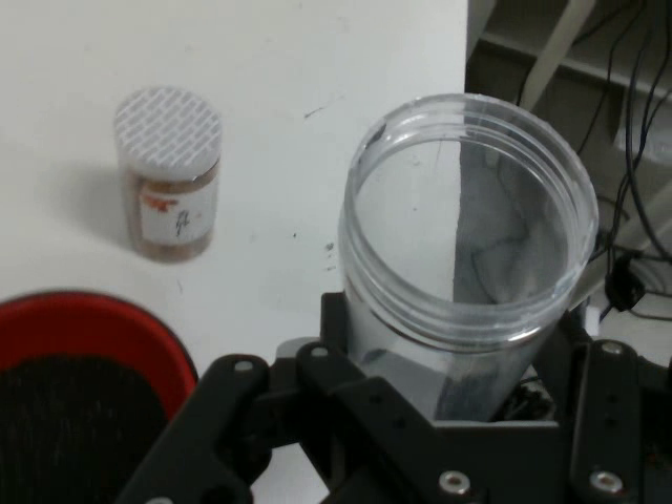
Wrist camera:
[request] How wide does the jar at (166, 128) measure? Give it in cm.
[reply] 5.7 centimetres.
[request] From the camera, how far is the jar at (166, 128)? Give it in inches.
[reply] 15.2 inches.
